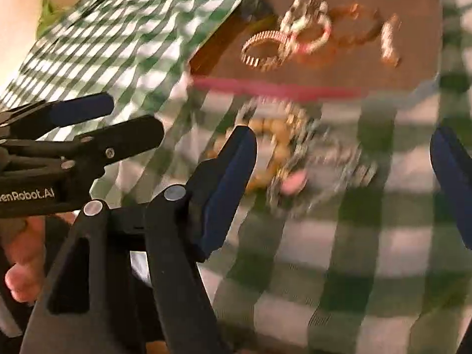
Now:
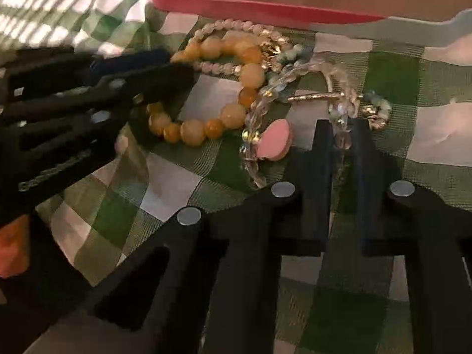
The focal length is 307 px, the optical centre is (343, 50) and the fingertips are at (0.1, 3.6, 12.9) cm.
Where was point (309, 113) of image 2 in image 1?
[321, 161]
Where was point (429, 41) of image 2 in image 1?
[400, 106]
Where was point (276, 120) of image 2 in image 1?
[298, 169]
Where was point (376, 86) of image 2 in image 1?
[364, 142]
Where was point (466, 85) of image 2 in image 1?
[425, 137]
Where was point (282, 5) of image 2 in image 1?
[295, 85]
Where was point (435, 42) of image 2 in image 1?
[404, 106]
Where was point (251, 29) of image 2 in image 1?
[276, 106]
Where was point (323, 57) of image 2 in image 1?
[327, 122]
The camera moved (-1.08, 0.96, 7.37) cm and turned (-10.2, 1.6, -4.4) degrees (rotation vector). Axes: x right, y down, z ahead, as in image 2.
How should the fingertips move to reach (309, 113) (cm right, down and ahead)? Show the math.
In image 1: (321, 161)
Lens distortion: too large to triangulate
Depth by eye ≈ 13.8 cm
Right of the camera = (x - centre x) · depth / focal length = (309 - 343) · 13.8 / 307 = -1.5 cm
Down from the camera = (y - centre y) · depth / focal length = (113 - 50) · 13.8 / 307 = 2.8 cm
Offset = (right, down, depth) - fingertips = (-1.5, 2.8, 13.8) - (0.1, 3.6, 12.9) = (-1.6, -0.8, 0.9) cm
If I closed now, would that point be between the fingertips? maybe
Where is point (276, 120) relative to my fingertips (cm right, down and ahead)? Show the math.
In image 1: (298, 169)
Lens distortion: too large to triangulate
Depth by eye ≈ 12.8 cm
Right of the camera ≈ -2.9 cm
Down from the camera ≈ 3.1 cm
Offset = (right, down, depth) - fingertips = (-2.9, 3.1, 12.8) - (0.1, 3.6, 12.9) = (-3.0, -0.5, -0.1) cm
If I closed now, would that point be between the fingertips? maybe
